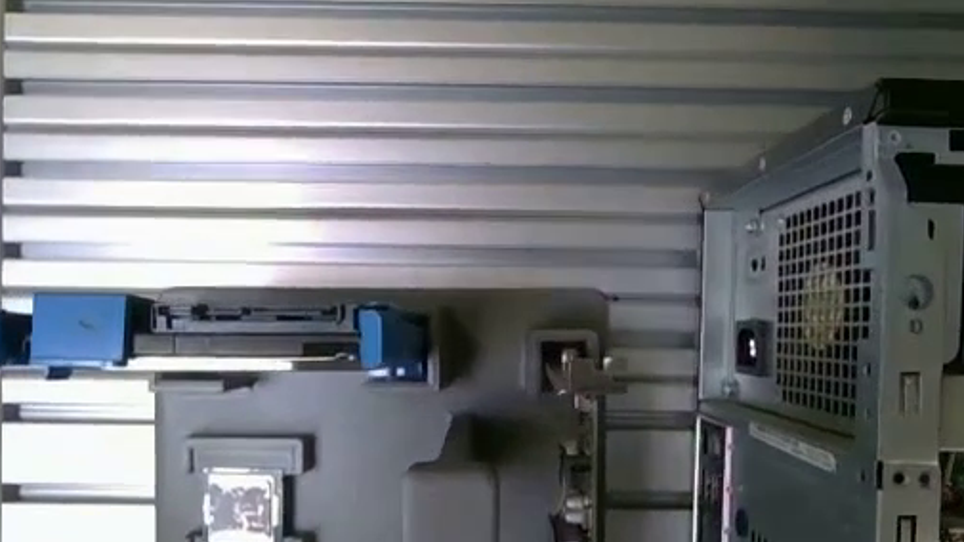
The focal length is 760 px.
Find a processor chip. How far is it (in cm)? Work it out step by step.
Position in the image: (243, 504)
Edges: (205, 508), (279, 508)
Size in the image = 279 - 205 = 74 px
Actual size ≈ 3.4 cm
Depth = focal length × actual size / size in the image = 760 × 3.4 / 74 = 34.9 cm
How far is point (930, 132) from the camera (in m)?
0.200
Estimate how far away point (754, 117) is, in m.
0.363
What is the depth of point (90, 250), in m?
0.365
